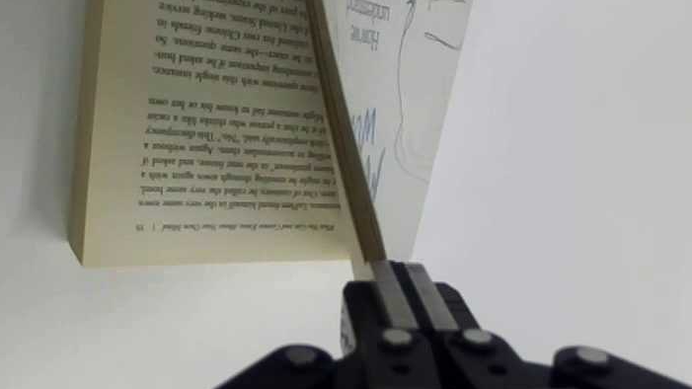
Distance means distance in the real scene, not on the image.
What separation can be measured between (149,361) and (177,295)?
0.108 feet

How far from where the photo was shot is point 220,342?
30.2 cm

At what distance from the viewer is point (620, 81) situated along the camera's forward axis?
383mm

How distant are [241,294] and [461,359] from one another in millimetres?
189

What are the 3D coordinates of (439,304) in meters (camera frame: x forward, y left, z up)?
(0.148, -0.020, -0.024)

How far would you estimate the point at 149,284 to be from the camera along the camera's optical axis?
0.901 feet

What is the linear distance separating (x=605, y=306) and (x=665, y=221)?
0.064 metres

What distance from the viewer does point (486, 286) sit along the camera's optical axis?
38.1cm

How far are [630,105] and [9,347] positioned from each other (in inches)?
13.28

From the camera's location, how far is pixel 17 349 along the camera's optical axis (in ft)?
0.831

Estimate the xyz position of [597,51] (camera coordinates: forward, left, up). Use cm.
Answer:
(36.7, -12.7, 7.2)

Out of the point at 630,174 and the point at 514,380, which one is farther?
the point at 630,174

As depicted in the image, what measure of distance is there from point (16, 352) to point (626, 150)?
0.336 meters

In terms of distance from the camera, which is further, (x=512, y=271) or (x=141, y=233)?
(x=512, y=271)

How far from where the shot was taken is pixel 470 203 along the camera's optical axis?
1.164 ft

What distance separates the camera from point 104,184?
238mm

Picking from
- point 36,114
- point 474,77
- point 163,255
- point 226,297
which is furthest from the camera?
point 474,77

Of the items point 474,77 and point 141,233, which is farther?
point 474,77

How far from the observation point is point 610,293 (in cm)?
44.1

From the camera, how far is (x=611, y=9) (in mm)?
362

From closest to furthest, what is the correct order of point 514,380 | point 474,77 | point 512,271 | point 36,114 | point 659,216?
point 514,380, point 36,114, point 474,77, point 512,271, point 659,216

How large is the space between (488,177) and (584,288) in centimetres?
12.1

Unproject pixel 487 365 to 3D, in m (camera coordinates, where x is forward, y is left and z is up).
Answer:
(0.122, -0.025, -0.030)
